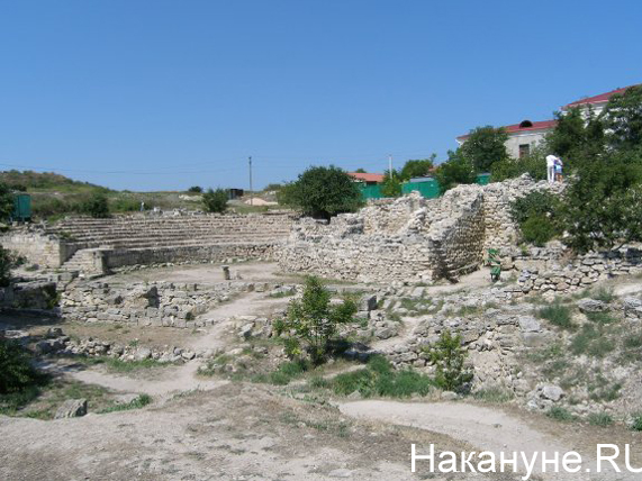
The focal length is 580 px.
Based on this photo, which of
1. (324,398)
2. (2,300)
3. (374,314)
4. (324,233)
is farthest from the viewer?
(324,233)

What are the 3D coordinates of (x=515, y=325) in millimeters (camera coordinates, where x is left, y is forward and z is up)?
(-3725, 11027, -1626)

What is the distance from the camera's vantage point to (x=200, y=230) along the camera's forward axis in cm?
3385

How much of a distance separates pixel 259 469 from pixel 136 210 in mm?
37936

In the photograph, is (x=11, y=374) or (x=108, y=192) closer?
(x=11, y=374)

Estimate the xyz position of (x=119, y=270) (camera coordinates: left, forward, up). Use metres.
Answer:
(9.39, 26.80, -1.39)

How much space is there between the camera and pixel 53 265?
87.4 ft

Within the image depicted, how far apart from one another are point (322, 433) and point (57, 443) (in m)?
3.35

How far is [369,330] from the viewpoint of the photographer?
13.2m

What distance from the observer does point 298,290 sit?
1808 centimetres

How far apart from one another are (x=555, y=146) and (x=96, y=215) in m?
26.8

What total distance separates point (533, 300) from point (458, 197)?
36.1ft

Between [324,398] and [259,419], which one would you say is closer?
[259,419]

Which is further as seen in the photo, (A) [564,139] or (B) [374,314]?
(A) [564,139]

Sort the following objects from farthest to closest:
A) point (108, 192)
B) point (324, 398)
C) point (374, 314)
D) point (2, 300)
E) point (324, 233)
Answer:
point (108, 192) > point (324, 233) > point (2, 300) > point (374, 314) > point (324, 398)

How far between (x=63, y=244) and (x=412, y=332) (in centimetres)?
2019

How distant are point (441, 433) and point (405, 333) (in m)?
5.65

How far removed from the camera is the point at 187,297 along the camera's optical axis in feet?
60.3

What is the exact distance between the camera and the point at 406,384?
992 centimetres

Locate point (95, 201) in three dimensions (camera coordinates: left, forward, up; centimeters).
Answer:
(1400, 3558, 240)

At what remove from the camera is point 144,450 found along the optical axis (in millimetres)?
6841

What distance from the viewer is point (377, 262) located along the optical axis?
19.7 meters

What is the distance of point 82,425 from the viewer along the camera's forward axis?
7.93 meters
